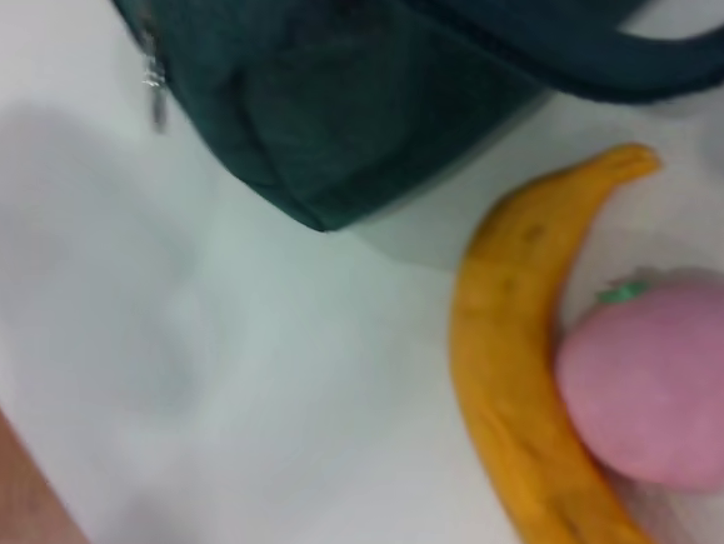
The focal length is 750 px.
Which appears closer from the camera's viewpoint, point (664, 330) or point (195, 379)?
point (664, 330)

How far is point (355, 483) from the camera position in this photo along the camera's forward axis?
29.7 centimetres

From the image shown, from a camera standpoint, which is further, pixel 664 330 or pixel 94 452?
pixel 94 452

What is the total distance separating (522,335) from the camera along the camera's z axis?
0.249 metres

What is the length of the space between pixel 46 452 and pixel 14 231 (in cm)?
10.3

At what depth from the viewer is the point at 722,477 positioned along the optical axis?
21.0cm

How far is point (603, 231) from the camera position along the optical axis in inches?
10.50

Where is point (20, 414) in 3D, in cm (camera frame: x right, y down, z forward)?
(-15.5, 6.5, 35.0)

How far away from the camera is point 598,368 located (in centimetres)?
22.1

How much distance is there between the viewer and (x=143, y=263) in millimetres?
331

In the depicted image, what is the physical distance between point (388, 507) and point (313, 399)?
50mm

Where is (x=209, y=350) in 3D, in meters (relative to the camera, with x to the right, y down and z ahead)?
(-0.064, 0.033, 0.319)

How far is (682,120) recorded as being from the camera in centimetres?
26.3

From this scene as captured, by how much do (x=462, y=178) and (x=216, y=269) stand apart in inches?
4.30

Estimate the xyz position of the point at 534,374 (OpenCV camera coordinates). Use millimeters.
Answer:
(56, 33, 244)

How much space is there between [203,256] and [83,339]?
0.069 m

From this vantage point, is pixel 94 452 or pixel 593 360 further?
pixel 94 452

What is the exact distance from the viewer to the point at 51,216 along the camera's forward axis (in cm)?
35.1

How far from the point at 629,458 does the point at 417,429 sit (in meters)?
0.091

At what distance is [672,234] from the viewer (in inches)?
10.19

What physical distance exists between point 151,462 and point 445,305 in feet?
0.480
